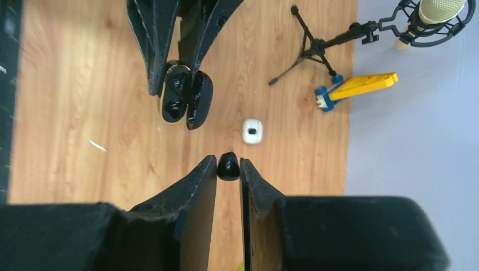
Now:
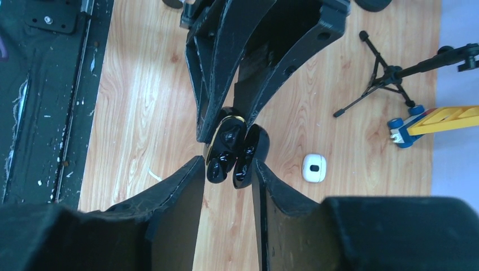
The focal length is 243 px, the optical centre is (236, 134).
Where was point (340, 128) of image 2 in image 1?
[275, 95]
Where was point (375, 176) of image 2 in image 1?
[304, 137]
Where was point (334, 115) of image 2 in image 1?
[269, 83]
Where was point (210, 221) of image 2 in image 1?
[158, 185]
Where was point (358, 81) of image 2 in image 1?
[290, 52]
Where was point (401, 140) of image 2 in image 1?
[324, 105]
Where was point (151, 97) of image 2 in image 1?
[86, 65]
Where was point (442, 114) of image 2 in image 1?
[354, 81]
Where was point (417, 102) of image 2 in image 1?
[338, 72]
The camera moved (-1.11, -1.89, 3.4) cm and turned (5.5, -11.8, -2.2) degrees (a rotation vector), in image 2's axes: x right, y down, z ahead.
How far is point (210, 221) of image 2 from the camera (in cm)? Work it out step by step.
Match in image 1: (158, 185)
Lens distortion: small
Corrected for the turn = (158, 185) rotated by (-5.5, 11.8, 2.2) degrees = (207, 205)
Disparity in y = 205 - 221 = -16 px
Pixels from centre = 205 - 134 = 71 px
Depth = (focal length * move down - pixels from centre * move ahead) / disparity = (243 * (-1.89) - 71 * 3.4) / (-16) = (-459.27 - 241.4) / (-16) = -700.67 / (-16) = 43.8 cm
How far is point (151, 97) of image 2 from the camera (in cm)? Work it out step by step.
Match in image 1: (86, 65)
Lens distortion: small
Corrected for the turn = (86, 65) rotated by (-5.5, 11.8, 2.2) degrees = (152, 91)
Disparity in y = 91 - 97 = -6 px, too small to triangulate
Estimated depth ≈ 42.3 cm
